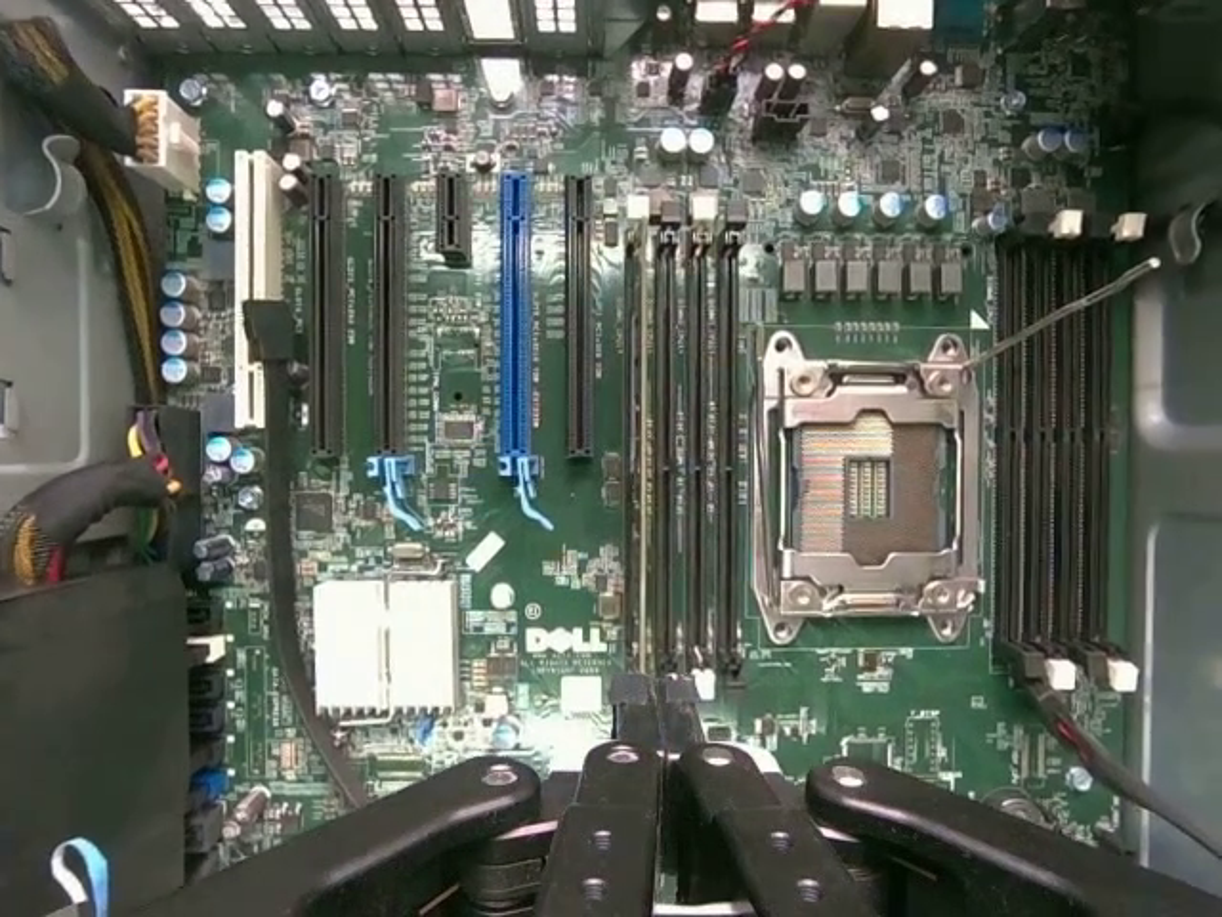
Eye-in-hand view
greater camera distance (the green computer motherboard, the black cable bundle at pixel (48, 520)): green computer motherboard
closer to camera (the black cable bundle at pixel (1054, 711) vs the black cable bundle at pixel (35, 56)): black cable bundle at pixel (35, 56)
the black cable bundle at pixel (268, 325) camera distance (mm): 224
